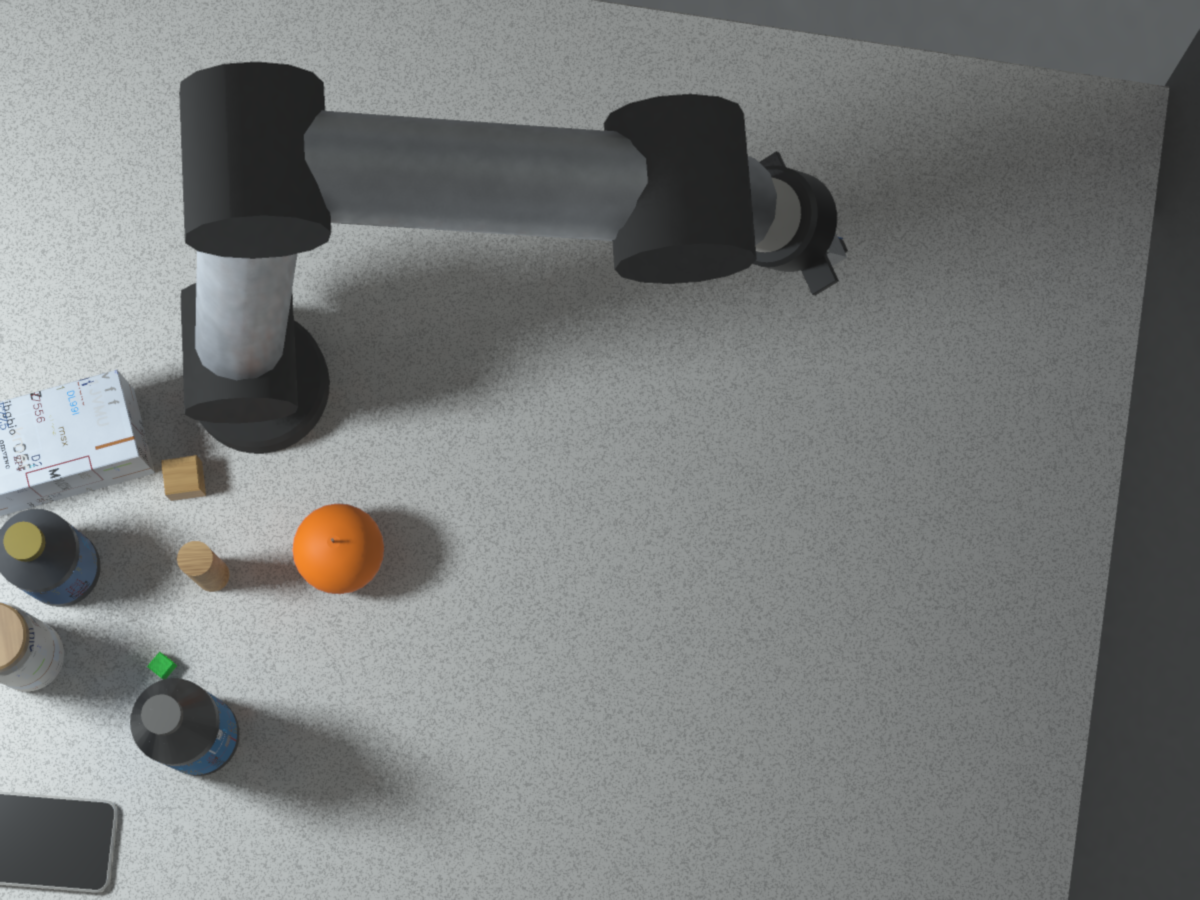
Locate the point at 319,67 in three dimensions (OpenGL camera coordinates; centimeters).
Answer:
(-24.6, 33.6, -218.7)

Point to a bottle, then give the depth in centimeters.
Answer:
(48, 558), 198.3 centimeters

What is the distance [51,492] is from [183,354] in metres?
0.190

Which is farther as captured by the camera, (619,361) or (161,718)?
(619,361)

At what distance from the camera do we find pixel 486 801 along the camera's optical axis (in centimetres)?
205.6

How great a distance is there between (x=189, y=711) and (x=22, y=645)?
0.147m

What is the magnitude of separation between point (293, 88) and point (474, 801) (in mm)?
741

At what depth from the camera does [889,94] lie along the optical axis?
2177 millimetres

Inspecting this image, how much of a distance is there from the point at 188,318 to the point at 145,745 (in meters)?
0.339

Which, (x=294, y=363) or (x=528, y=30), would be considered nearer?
(x=294, y=363)

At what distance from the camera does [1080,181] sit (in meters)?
2.160

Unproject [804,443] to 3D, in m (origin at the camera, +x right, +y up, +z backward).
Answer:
(0.174, 0.006, -2.115)

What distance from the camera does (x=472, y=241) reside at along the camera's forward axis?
215.4 centimetres

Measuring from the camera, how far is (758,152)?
2168mm

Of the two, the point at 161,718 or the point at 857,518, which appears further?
the point at 857,518

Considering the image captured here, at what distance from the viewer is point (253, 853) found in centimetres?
204.9

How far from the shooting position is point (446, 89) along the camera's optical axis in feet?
7.159

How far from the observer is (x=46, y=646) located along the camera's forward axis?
2015 mm
